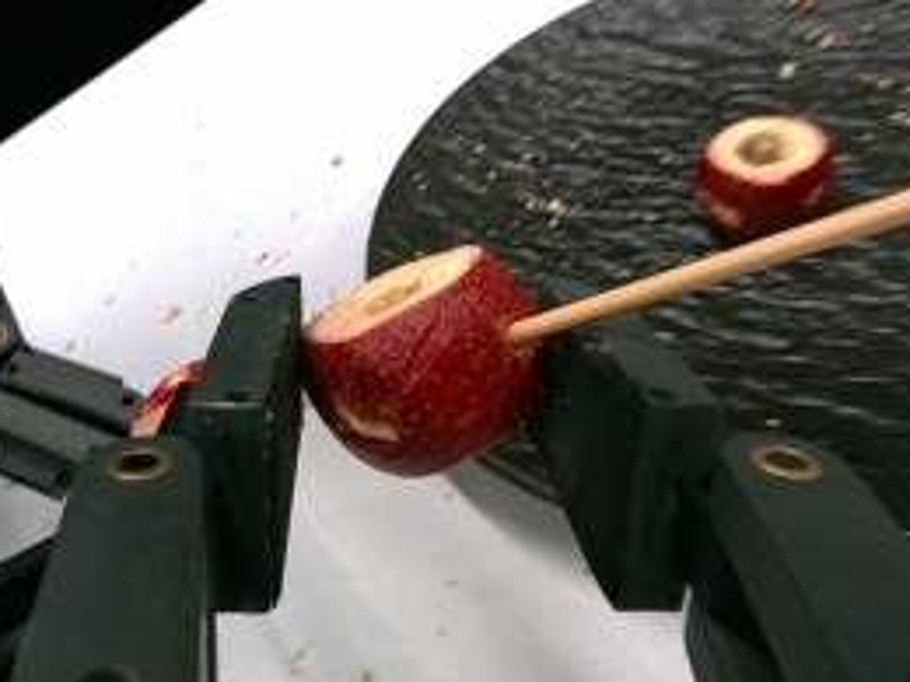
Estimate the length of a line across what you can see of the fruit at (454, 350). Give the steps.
True span ≈ 2.8 cm
Edges: (323, 416), (529, 313)
Span in pixels = √((529 - 323)² + (416 - 313)²) = 230 px
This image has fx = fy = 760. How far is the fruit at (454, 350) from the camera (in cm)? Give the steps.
Distance = focal length × true span / span in pixels = 760 × 2.8 / 230 = 9.3 cm
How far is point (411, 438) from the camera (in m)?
0.088
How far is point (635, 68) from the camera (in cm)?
25.1
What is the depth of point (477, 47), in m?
0.330
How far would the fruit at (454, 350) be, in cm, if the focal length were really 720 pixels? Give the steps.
Distance = focal length × true span / span in pixels = 720 × 2.8 / 230 = 8.8 cm
